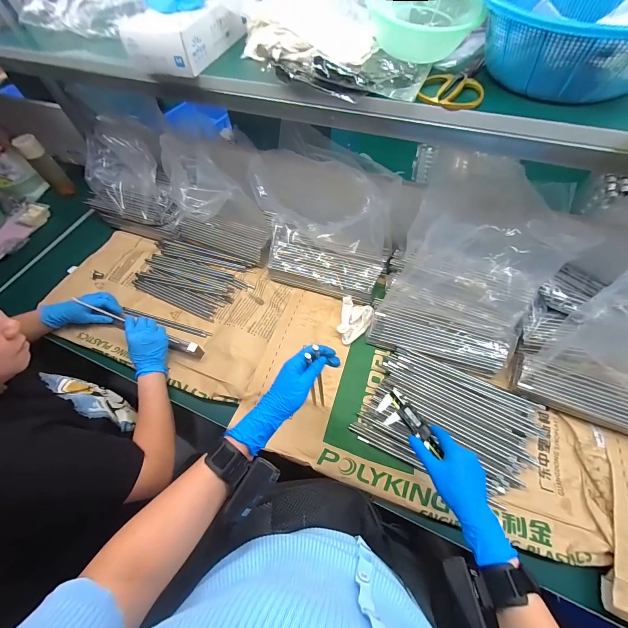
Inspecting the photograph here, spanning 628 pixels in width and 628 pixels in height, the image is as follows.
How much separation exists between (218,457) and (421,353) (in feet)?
1.567

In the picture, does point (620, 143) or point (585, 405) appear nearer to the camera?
point (620, 143)

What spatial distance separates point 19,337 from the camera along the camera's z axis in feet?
1.680

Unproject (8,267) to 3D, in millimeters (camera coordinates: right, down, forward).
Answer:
(-965, -147, 922)

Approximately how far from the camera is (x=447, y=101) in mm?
420

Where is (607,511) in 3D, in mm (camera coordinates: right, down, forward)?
(507, 341, 516)

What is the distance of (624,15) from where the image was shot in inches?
17.51

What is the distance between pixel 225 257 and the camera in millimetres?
866

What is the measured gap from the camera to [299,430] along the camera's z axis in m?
0.619

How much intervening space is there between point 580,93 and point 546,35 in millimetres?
90

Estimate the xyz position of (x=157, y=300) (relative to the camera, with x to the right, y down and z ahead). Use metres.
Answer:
(-0.439, -0.038, 0.820)

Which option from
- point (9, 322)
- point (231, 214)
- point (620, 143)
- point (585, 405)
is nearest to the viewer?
point (620, 143)

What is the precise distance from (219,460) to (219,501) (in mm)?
46

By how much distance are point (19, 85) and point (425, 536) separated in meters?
1.861

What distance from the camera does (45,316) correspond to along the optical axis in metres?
0.739

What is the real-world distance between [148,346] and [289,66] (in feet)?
1.975

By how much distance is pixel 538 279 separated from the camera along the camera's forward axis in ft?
2.027

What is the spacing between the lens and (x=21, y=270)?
0.915 m

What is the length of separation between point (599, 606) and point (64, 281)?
1.367 meters

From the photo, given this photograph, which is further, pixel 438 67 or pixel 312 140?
pixel 312 140

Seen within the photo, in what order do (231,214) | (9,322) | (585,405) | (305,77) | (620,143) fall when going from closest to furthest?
(620,143)
(305,77)
(9,322)
(585,405)
(231,214)

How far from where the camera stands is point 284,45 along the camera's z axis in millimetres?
455

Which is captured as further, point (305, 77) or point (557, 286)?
point (557, 286)
